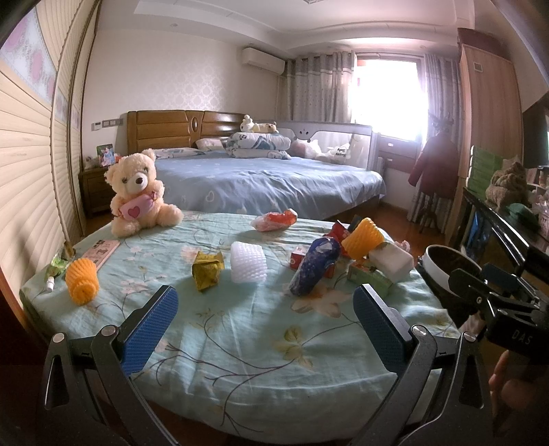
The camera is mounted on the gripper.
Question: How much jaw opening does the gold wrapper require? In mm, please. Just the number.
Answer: 46

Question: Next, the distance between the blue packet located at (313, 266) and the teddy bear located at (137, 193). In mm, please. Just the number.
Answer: 417

